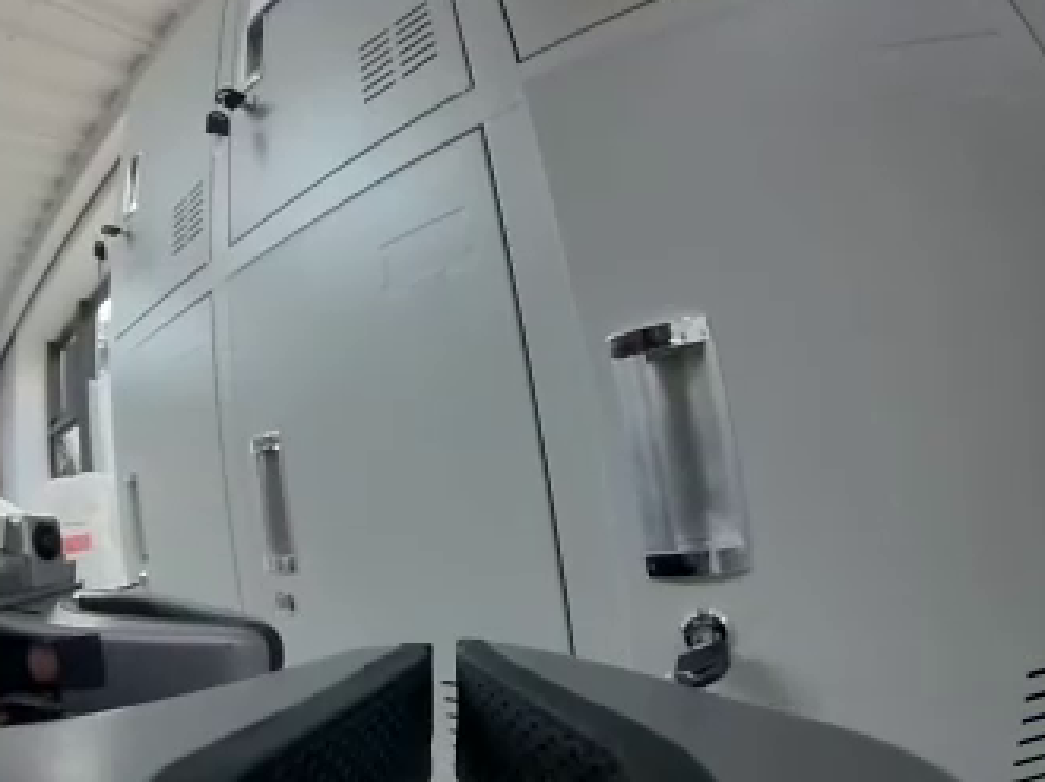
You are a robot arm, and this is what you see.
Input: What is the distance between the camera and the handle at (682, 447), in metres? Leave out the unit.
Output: 0.186
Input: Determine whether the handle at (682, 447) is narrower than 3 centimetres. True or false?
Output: false
